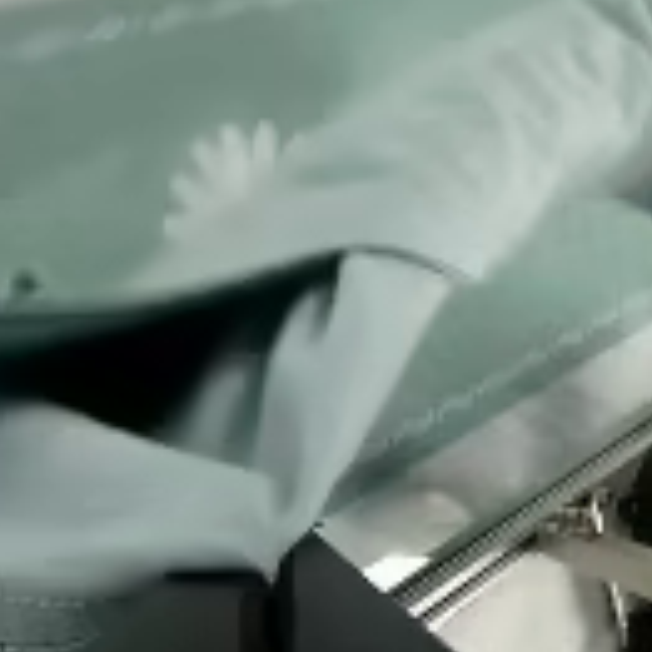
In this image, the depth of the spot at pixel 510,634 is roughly 25.0 in.
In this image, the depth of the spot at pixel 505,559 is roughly 24.7 in.
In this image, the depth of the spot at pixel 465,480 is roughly 24.5 in.
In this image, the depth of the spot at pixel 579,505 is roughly 26.0 in.
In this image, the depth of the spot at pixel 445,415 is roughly 24.3 in.
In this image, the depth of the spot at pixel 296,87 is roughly 22.7 in.
